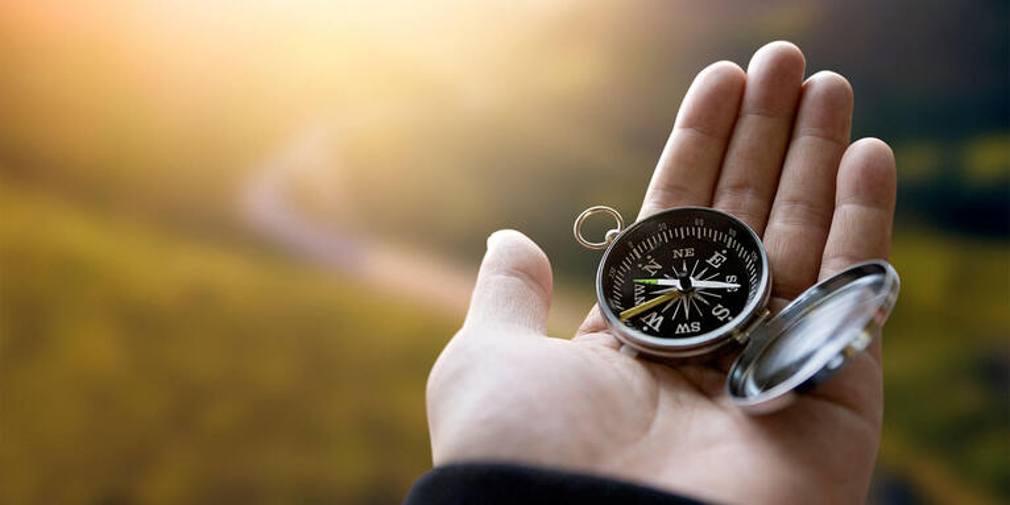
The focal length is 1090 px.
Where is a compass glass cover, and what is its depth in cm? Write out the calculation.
Location: (682, 273)
Endpoints: (599, 290), (764, 257)
Apparent size = √((764 − 599)² + (290 − 257)²) = 168 px
Real size ≈ 4.7 cm
Distance from the camera = focal length × real size / apparent size = 1090 × 4.7 / 168 = 30.5 cm
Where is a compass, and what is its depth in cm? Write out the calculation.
Location: (727, 303)
Endpoints: (576, 237), (866, 343)
Apparent size = √((866 − 576)² + (343 − 237)²) = 309 px
Real size ≈ 8.4 cm
Distance from the camera = focal length × real size / apparent size = 1090 × 8.4 / 309 = 29.6 cm
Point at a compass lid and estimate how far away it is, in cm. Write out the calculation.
Location: (814, 336)
Endpoints: (733, 401), (894, 270)
Apparent size = √((894 − 733)² + (401 − 270)²) = 208 px
Real size ≈ 5.2 cm
Distance from the camera = focal length × real size / apparent size = 1090 × 5.2 / 208 = 27.2 cm
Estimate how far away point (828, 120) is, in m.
0.32
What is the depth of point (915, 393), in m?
0.42
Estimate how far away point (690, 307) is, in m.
0.30
